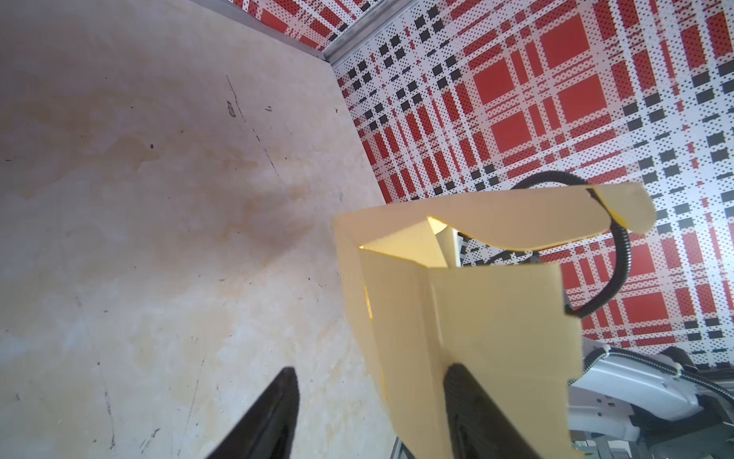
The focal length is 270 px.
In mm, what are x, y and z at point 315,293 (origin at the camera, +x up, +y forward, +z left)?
(-90, 403, 76)

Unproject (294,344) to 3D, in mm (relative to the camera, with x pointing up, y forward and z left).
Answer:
(-138, 346, 92)

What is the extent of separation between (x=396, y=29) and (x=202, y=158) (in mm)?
574

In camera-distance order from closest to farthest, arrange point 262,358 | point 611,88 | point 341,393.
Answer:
point 262,358 < point 341,393 < point 611,88

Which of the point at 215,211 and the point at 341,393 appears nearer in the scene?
the point at 215,211

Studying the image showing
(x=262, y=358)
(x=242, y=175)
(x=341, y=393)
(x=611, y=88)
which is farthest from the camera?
(x=611, y=88)

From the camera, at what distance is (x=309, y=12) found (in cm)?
56.8

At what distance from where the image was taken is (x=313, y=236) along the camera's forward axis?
0.437 meters

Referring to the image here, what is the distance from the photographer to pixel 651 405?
33.8 cm

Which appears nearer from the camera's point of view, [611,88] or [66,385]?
[66,385]

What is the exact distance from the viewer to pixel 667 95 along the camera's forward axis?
503 millimetres

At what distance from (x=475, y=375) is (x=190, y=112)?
378 millimetres

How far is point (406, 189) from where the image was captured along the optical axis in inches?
29.78

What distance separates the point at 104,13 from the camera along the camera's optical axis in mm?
273

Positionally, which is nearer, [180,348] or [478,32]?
[180,348]

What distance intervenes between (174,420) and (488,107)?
2.394 ft

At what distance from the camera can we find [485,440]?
0.211 ft

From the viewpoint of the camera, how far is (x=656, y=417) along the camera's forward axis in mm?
345

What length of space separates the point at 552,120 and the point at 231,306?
2.294 feet

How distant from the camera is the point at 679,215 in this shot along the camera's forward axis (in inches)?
21.41

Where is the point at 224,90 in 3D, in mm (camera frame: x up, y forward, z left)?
(179, 373, 196)

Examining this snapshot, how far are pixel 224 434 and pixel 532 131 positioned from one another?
73.3cm

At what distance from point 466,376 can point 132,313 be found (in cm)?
26.4
